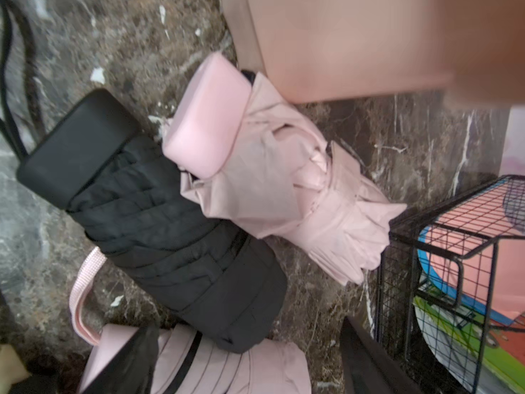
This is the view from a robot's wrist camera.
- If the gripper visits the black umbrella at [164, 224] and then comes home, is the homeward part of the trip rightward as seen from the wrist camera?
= yes
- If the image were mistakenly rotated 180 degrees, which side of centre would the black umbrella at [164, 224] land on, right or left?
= right
